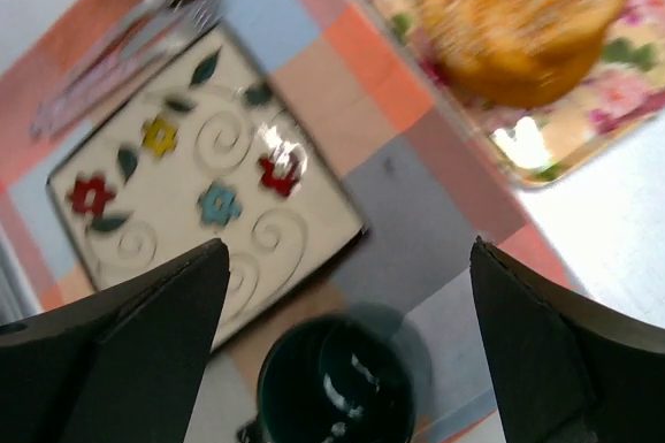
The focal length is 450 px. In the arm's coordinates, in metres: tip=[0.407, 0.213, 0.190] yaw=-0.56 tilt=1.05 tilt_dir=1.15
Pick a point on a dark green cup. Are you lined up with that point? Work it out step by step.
Dark green cup: pixel (336, 394)
Where the gripper would land if lowered straight down: (418, 258)
Offset right in the image ≈ -0.050 m
Offset up in the image ≈ -0.087 m
Image right, in the arm's axes = (cos(yaw), sin(yaw)) = (cos(-0.56), sin(-0.56)) = (0.847, -0.531)
Image up, in the arm's axes = (-sin(yaw), cos(yaw)) = (0.531, 0.847)
Move = offset right · image right + offset up · image up = -0.050 · (0.847, -0.531) + (-0.087) · (0.531, 0.847) = (-0.089, -0.047) m
Target = tip + move = (0.407, 0.213) + (-0.089, -0.047) = (0.318, 0.166) m
Length of the move = √((-0.089)² + (-0.047)²) = 0.101 m
Lined up (within 0.02 m)? 0.101 ≥ 0.02, so no
